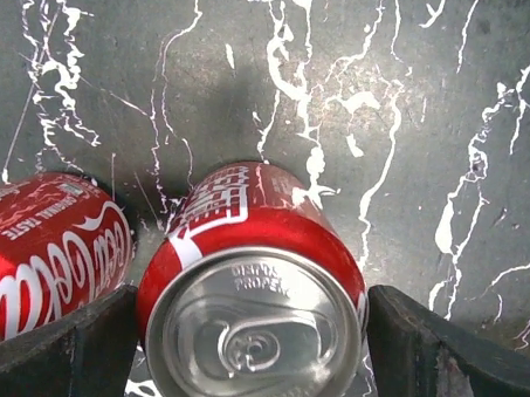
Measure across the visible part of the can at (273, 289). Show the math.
Actual span ≈ 5.9 cm
Opposite edges: (152, 375), (342, 242)
Apparent span = √((342 − 152)² + (375 − 242)²) = 232 px
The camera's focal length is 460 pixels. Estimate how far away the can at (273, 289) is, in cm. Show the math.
Distance = focal length × actual span / apparent span = 460 × 5.9 / 232 = 11.7 cm
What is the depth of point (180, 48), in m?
0.20
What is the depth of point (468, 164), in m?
0.22
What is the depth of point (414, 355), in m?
0.11
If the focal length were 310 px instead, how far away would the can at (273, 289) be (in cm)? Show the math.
Distance = focal length × actual span / apparent span = 310 × 5.9 / 232 = 7.9 cm
